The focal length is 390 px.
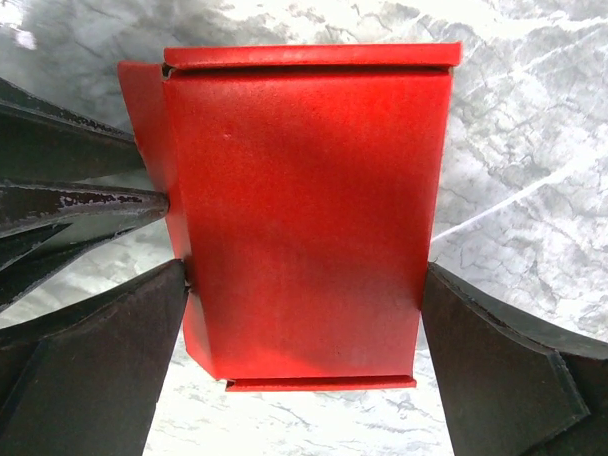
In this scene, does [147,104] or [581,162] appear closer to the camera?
[147,104]

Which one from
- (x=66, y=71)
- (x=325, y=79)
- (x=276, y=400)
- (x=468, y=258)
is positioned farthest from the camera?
(x=276, y=400)

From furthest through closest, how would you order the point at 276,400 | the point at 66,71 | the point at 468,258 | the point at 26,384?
1. the point at 276,400
2. the point at 468,258
3. the point at 66,71
4. the point at 26,384

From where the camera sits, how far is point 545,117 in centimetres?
14.3

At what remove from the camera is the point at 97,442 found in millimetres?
92

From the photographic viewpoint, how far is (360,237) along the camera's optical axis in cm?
13.4

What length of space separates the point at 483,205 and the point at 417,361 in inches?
3.34

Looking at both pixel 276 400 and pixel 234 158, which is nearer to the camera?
pixel 234 158

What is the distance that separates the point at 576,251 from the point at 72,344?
189 millimetres

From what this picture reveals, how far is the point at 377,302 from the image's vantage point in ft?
0.476

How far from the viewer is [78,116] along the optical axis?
4.68 inches

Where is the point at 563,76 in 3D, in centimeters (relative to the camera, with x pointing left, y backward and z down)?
(-9.3, -13.7, -5.4)

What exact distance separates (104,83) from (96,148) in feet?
0.078

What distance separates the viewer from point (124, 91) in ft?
0.428

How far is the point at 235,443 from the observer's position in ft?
0.709

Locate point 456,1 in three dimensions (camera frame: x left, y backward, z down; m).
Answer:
(-0.050, -0.126, -0.075)

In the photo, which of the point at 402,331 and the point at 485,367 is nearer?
the point at 485,367

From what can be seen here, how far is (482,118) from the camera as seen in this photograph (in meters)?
0.143

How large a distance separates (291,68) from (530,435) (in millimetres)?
103

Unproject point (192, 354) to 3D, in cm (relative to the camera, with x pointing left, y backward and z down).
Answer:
(5.0, -17.7, 5.6)

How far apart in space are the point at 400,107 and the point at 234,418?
0.580 ft

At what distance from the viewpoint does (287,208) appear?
0.425ft

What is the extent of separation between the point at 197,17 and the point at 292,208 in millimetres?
70
